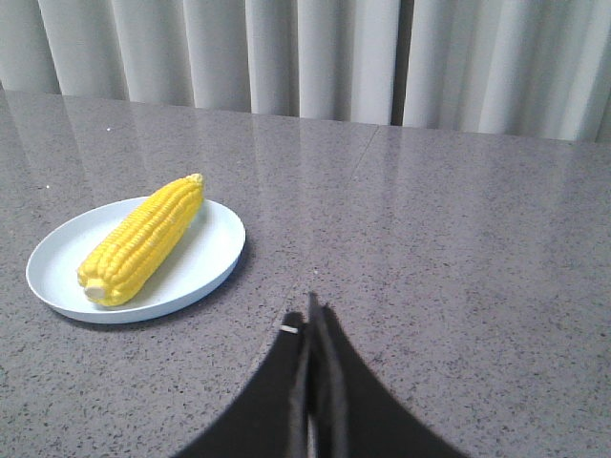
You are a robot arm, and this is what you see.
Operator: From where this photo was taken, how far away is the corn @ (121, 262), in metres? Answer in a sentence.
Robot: Seen from the camera, the corn @ (121, 262) lies at a depth of 0.36m.
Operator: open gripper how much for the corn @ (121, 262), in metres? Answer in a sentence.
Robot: The real width of the corn @ (121, 262) is roughly 0.05m.
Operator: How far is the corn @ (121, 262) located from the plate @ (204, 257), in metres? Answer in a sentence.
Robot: The distance separating the corn @ (121, 262) and the plate @ (204, 257) is roughly 0.09m.
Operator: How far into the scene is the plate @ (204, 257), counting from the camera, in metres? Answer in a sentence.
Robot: The plate @ (204, 257) is at a depth of 0.44m.
